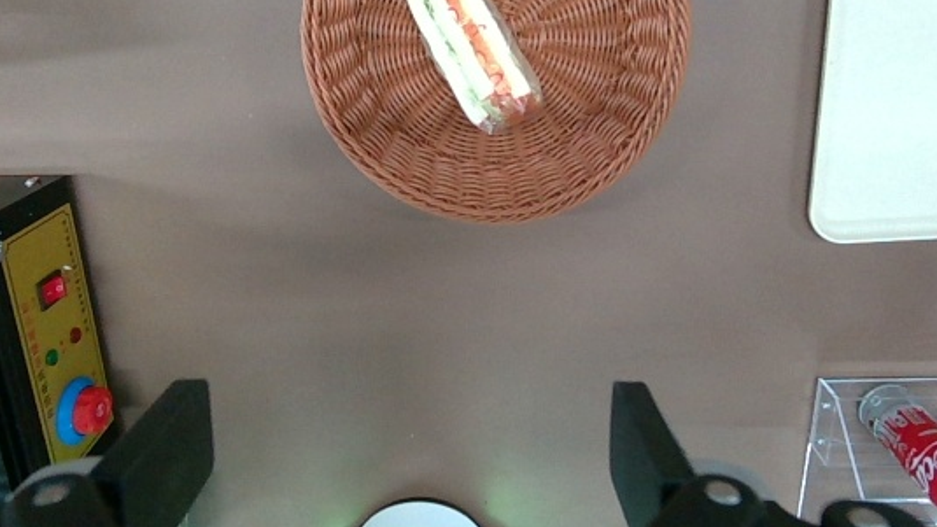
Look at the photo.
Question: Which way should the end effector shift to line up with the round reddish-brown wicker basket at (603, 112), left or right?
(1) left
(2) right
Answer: 2

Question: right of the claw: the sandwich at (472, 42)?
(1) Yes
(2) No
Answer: 1

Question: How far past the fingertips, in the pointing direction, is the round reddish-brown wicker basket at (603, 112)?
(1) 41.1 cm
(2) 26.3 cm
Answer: 1

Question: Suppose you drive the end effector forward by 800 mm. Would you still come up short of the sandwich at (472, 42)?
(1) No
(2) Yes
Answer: 1

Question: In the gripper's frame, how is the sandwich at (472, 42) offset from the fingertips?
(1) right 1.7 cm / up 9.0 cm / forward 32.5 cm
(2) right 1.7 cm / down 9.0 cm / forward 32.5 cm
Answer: 1

